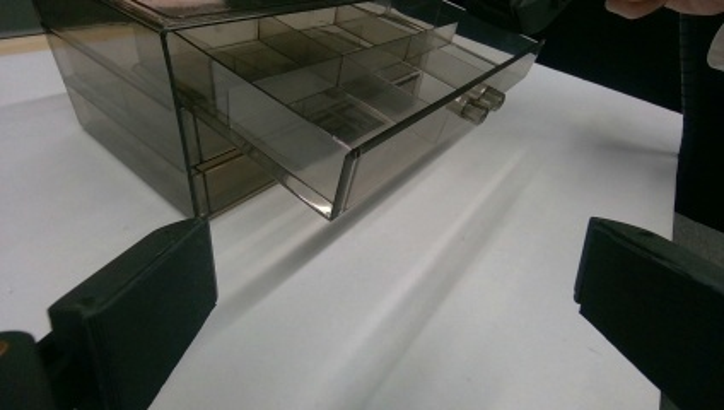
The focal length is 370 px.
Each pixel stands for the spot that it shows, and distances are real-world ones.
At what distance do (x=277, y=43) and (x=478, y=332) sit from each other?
0.180m

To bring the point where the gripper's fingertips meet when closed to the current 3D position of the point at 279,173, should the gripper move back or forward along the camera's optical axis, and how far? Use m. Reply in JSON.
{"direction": "forward", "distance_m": 0.039}

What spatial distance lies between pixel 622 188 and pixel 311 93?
26.9 cm

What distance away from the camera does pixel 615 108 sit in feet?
1.458

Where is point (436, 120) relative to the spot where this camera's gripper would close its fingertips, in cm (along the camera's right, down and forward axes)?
(2.3, -4.5, 5.2)

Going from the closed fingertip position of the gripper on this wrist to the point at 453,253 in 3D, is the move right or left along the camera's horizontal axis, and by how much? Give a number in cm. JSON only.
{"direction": "right", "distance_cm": 4.5}

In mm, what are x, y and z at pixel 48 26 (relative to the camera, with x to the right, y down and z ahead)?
(-182, -104, 214)

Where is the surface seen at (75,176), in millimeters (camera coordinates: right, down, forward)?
(-173, -17, 222)

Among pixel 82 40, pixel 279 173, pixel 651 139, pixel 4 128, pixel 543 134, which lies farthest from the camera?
pixel 651 139

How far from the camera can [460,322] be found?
0.189 meters

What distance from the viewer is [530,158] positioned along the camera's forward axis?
324 millimetres

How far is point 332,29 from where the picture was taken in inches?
8.61

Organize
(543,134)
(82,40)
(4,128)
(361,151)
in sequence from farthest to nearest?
(543,134) → (4,128) → (82,40) → (361,151)

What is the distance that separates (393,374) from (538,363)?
73 millimetres

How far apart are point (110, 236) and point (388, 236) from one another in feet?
0.499

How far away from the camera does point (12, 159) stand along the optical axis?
224mm

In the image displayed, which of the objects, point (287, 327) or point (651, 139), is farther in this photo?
point (651, 139)

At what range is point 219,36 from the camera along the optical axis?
164mm

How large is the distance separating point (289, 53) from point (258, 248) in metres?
0.107

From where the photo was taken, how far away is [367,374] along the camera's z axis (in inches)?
6.35

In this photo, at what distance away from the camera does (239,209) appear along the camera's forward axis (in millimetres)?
223

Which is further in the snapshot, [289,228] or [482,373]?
[289,228]

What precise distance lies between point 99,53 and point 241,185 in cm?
9.6

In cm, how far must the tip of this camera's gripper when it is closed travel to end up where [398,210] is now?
13.2

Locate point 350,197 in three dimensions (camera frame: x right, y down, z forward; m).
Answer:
(-0.004, -0.003, 0.138)

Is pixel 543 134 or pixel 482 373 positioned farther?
pixel 543 134

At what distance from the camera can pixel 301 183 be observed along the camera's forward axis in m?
0.144
